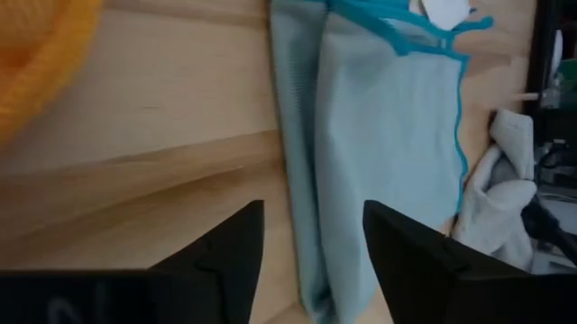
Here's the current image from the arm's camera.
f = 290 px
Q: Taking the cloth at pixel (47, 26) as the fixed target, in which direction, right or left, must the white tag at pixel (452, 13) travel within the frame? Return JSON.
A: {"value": "left"}
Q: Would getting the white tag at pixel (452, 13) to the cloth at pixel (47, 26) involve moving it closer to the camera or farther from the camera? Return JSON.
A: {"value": "closer"}
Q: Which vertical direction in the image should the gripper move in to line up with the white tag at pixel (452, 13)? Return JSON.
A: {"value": "up"}
